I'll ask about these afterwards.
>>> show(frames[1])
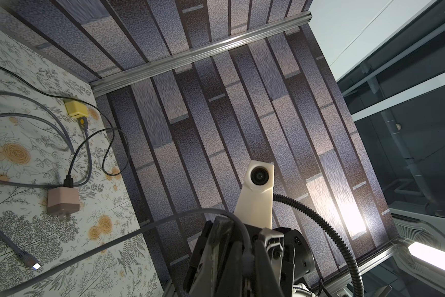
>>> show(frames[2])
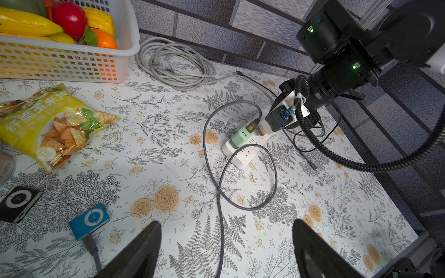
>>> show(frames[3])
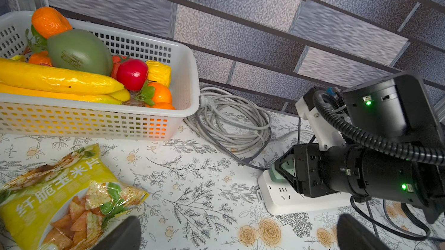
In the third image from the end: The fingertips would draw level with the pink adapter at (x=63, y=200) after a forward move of 19.0 centimetres.
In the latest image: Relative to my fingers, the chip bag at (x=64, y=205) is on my left.
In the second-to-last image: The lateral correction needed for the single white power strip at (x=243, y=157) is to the right.
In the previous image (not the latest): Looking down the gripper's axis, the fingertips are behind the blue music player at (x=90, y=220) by 9.0 centimetres.
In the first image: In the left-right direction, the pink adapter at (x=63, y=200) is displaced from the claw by 34.7 centimetres to the left.
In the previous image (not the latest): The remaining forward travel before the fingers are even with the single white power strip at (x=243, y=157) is 25.4 centimetres.
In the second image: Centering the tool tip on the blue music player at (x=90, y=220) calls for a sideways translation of 19.7 centimetres to the left.
